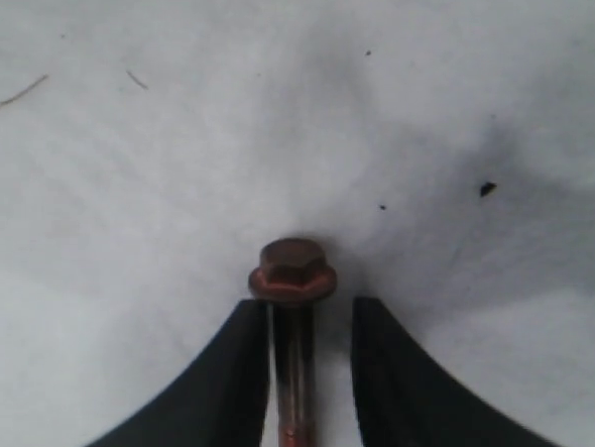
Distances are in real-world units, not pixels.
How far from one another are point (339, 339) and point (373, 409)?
0.04 m

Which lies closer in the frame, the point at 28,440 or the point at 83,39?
the point at 83,39

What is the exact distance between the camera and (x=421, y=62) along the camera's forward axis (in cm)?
11.1

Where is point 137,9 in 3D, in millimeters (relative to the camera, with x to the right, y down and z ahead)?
(-36, -48, 112)

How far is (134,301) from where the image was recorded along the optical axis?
13.5cm

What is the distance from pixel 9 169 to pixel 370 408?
0.10 m

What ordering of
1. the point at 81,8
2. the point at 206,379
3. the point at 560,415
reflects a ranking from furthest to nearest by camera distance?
the point at 560,415
the point at 81,8
the point at 206,379

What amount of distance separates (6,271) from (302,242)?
0.263ft

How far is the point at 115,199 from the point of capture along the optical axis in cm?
12.7

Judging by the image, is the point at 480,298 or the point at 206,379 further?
the point at 480,298

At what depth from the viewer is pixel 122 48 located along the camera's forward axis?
11.5cm

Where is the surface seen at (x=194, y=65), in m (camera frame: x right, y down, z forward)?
(-0.024, -0.037, 0.115)

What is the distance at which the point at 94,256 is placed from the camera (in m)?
0.13

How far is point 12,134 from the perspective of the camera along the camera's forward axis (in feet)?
0.40

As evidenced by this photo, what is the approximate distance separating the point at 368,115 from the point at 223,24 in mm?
39

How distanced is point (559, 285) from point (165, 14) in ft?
0.38

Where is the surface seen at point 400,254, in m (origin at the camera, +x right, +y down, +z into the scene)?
(0.026, 0.008, 0.125)

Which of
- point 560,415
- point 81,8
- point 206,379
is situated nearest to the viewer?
point 206,379

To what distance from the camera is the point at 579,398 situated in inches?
5.28

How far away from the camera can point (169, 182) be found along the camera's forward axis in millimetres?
124

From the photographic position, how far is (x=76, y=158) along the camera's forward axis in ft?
0.41

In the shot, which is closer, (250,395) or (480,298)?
(250,395)

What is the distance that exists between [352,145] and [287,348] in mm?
51
